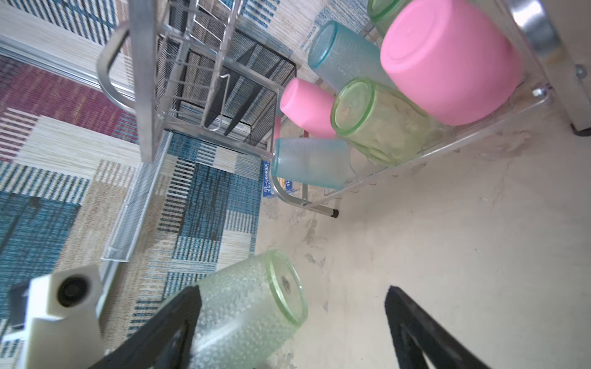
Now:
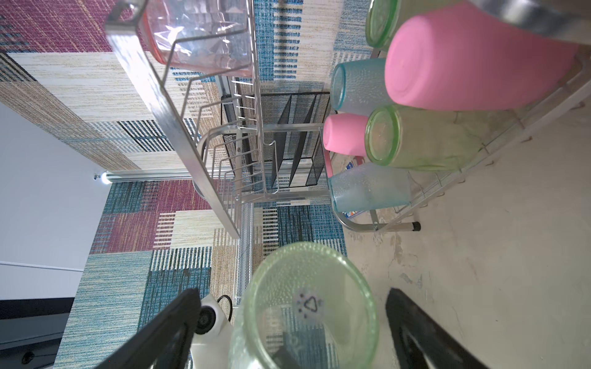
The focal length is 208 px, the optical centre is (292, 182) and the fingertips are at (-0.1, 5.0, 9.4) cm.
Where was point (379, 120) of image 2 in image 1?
[356, 90]
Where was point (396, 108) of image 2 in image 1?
[375, 83]
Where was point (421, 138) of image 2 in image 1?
[387, 120]
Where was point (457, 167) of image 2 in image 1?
[395, 162]
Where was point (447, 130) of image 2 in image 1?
[407, 122]
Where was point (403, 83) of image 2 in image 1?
[401, 51]
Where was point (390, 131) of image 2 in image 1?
[364, 102]
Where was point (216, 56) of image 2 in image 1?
out of view
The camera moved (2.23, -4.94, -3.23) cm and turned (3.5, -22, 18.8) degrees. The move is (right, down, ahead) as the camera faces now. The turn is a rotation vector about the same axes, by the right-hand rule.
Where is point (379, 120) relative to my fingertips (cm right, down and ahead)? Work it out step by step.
Match in image 1: (356, 90)
Lens distortion: small
With the camera's turn undone = (356, 90) rotated by (-3.5, 22, -18.8) degrees = (415, 57)
Shift in y = 57 - 120 = -63 px
Pixels from centre = 57 - 182 = -125 px
Depth = (focal length * move down - pixels from centre * move ahead) / shift = (208 * (-4.94) - (-125) * (-3.23)) / (-63) = (-1027.52 - 403.75) / (-63) = -1431.27 / (-63) = 22.7 cm
Right of the camera ~ 9.6 cm
Down from the camera ~ -6.3 cm
Offset = (right, down, depth) - fingertips = (9.6, -6.3, 22.7) - (-0.1, 5.0, 9.4) = (9.7, -11.3, 13.3) cm
Would closing now pinch that exact spot? no
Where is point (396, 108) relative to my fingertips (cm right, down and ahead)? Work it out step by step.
Match in image 1: (375, 83)
Lens distortion: small
With the camera's turn undone = (375, 83) rotated by (-3.5, 22, -18.8) degrees = (436, 38)
Shift in y = 38 - 108 = -70 px
Pixels from centre = 38 - 182 = -144 px
Depth = (focal length * move down - pixels from centre * move ahead) / shift = (208 * (-4.94) - (-144) * (-3.23)) / (-70) = (-1027.52 - 465.12) / (-70) = -1492.64 / (-70) = 21.3 cm
Right of the camera ~ 10.7 cm
Down from the camera ~ -7.2 cm
Offset = (right, down, depth) - fingertips = (10.7, -7.2, 21.3) - (-0.1, 5.0, 9.4) = (10.8, -12.2, 11.9) cm
Would closing now pinch that exact spot? no
